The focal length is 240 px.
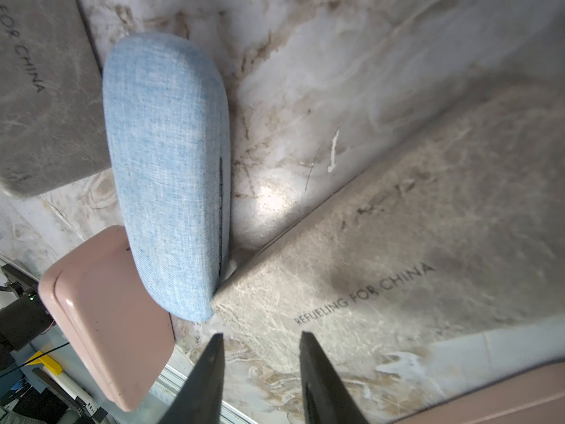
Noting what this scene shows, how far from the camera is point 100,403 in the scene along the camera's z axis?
1.981 feet

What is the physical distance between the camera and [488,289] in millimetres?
81

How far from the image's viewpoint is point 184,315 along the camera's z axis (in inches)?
6.23

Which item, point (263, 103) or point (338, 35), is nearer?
point (338, 35)

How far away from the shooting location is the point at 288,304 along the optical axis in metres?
0.116

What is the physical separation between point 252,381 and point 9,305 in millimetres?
403

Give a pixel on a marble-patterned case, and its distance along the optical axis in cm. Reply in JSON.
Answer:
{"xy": [406, 239], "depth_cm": 8.2}

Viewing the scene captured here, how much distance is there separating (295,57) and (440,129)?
0.062 metres

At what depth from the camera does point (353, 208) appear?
0.084 metres

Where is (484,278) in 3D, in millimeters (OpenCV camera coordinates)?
(63, 19, 80)

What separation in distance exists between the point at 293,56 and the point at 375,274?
8.7 centimetres

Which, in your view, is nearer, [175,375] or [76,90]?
[76,90]

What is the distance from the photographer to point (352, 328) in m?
0.109

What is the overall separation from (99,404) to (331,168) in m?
0.882

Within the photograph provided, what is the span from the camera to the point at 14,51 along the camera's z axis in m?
0.100

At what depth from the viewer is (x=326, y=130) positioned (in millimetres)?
108

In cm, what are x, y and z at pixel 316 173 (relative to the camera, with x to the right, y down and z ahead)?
(1.6, -1.7, 11.8)

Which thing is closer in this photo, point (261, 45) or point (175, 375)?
point (261, 45)
